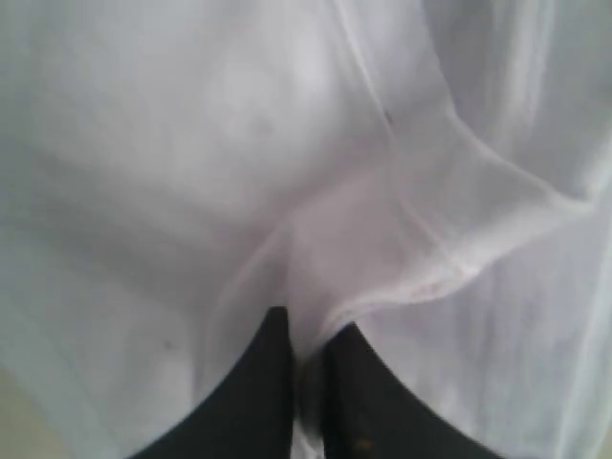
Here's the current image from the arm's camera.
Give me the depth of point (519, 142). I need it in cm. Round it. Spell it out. thirteen centimetres
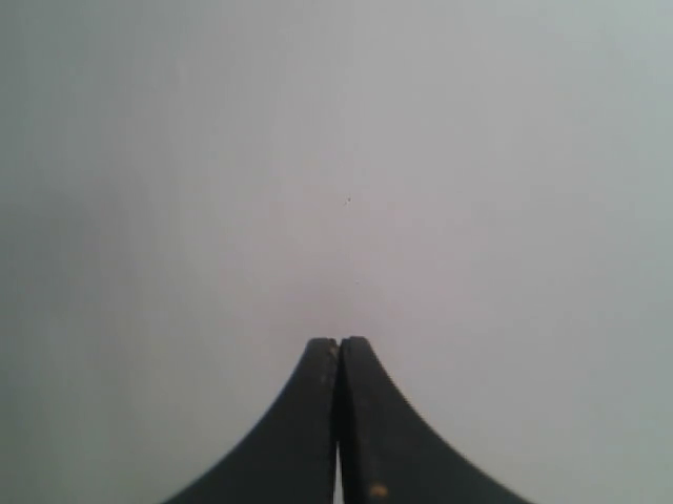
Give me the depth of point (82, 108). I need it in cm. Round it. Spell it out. thirty-nine centimetres
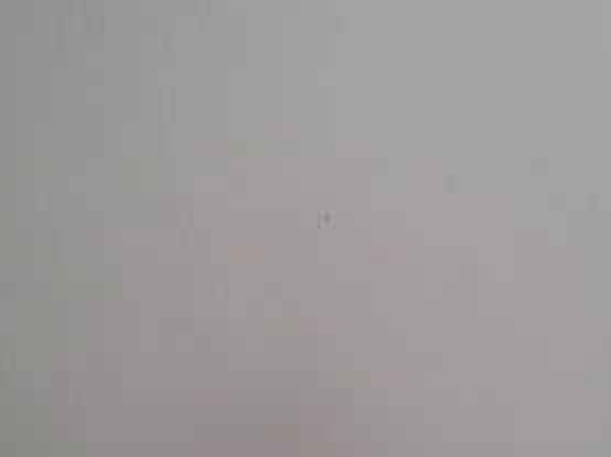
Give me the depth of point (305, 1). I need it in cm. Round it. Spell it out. forty-three centimetres
